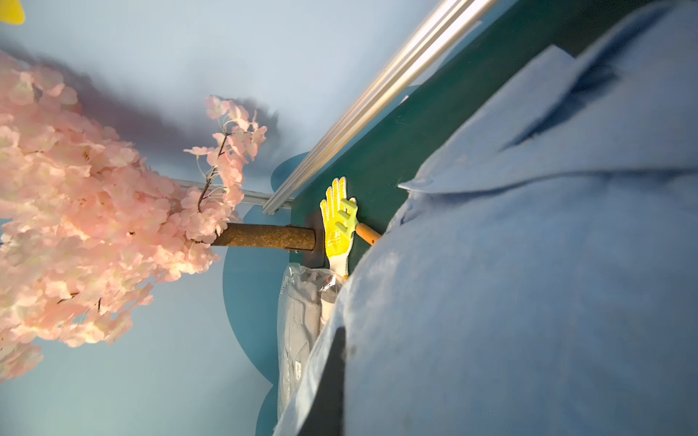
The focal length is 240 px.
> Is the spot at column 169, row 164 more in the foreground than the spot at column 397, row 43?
No
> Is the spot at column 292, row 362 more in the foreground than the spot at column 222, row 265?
Yes
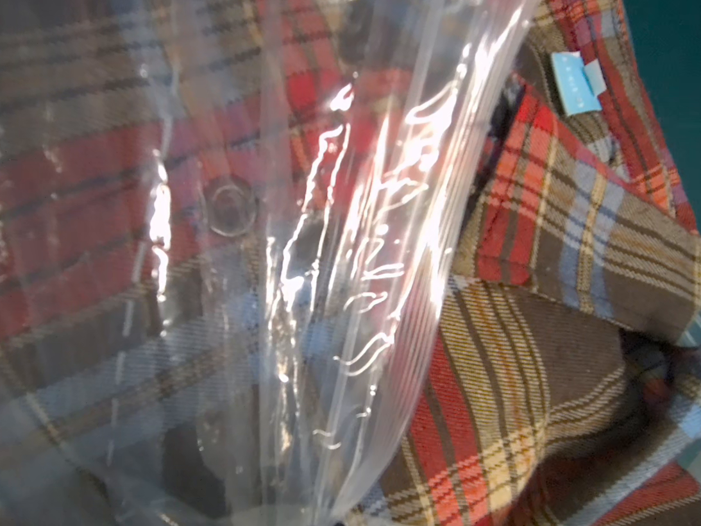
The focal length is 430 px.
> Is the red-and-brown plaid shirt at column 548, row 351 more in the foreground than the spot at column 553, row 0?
Yes
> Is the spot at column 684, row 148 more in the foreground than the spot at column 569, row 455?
No
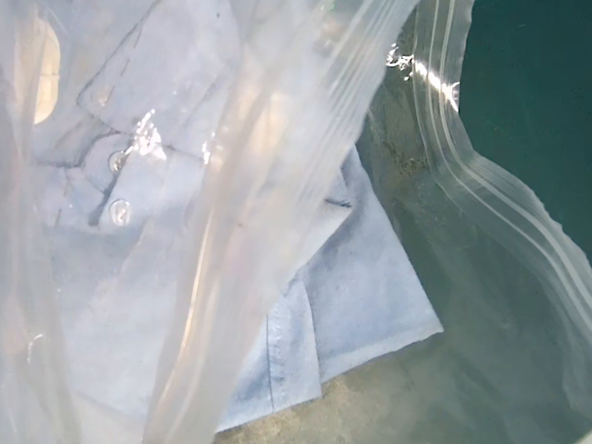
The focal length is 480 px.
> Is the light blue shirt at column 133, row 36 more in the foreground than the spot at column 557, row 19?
Yes
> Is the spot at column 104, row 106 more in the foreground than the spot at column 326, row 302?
Yes
